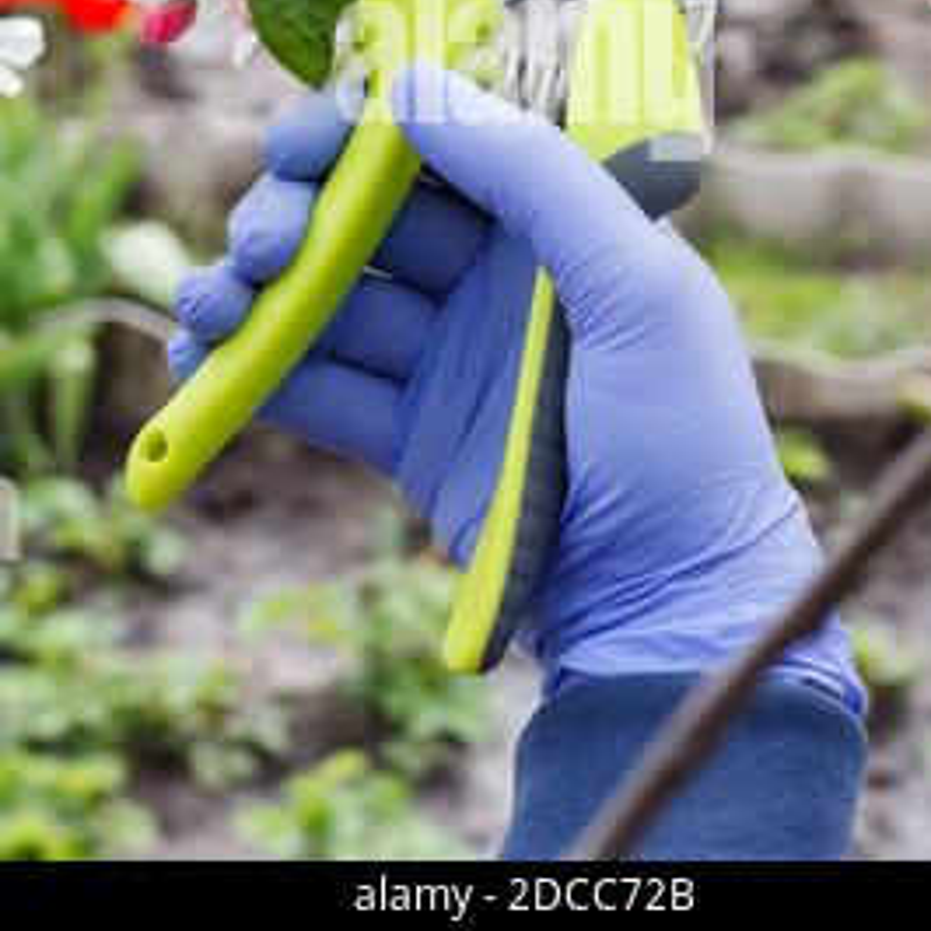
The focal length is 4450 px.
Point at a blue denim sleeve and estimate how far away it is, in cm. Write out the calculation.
Location: (719, 799)
Edge pixels: (516, 771), (862, 775)
Span in the image = √((862 − 516)² + (775 − 771)²) = 346 px
True span ≈ 6.8 cm
Depth = focal length × true span / span in the image = 4450 × 6.8 / 346 = 87.5 cm
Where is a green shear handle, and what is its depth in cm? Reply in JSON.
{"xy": [663, 173], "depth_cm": 87.4}
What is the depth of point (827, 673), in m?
0.878
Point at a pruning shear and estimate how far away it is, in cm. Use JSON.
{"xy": [463, 15], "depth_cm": 88.9}
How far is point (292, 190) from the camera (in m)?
0.903
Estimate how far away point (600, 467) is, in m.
0.869
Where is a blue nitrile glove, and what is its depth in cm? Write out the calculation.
Location: (453, 379)
Edge pixels: (285, 120), (859, 701)
Span in the image = √((859 − 285)² + (701 − 120)²) = 817 px
True span ≈ 16.1 cm
Depth = focal length × true span / span in the image = 4450 × 16.1 / 817 = 87.7 cm
